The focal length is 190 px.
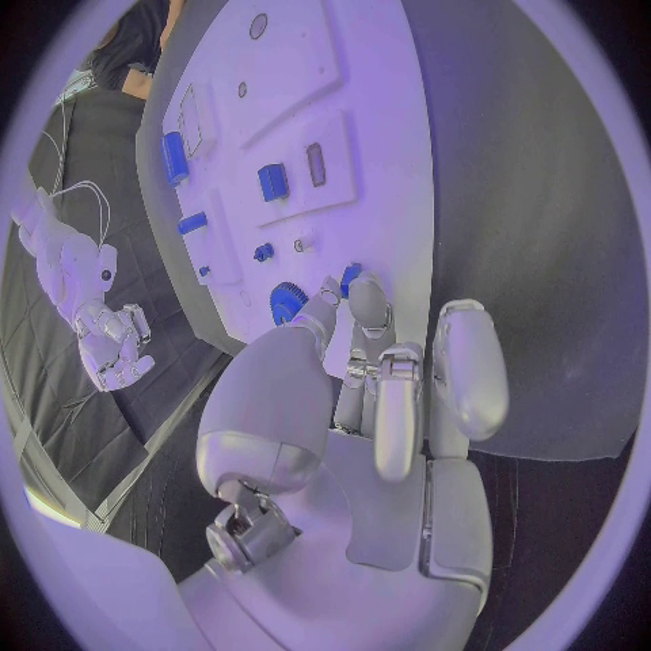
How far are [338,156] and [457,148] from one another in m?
0.078

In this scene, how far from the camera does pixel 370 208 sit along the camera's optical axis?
0.389 feet

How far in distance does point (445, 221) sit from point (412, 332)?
77 mm

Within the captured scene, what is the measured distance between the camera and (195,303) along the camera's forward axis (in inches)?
17.65

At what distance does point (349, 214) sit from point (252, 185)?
104 millimetres

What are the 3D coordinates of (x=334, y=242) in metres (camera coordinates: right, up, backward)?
(0.005, 0.057, -0.147)

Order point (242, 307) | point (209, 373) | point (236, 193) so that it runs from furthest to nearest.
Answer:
point (209, 373), point (242, 307), point (236, 193)

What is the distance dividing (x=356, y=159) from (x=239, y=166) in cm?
12.8

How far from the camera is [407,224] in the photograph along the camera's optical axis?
112mm

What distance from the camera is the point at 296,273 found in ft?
0.610

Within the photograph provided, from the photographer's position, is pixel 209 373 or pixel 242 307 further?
pixel 209 373

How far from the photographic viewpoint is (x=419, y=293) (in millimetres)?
131

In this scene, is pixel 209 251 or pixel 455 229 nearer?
pixel 455 229

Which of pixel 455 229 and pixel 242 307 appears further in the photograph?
pixel 242 307

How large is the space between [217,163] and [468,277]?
0.272m

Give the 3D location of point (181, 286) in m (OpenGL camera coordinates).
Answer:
(-0.476, 0.105, -0.478)

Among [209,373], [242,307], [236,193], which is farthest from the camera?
[209,373]

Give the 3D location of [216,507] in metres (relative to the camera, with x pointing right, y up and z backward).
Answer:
(-0.472, -0.608, -0.548)

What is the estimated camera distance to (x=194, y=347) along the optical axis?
116.4 cm

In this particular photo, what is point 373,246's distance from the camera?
13.2cm

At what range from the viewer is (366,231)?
0.423 ft

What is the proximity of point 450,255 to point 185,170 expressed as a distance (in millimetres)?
341

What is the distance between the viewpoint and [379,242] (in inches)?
5.05
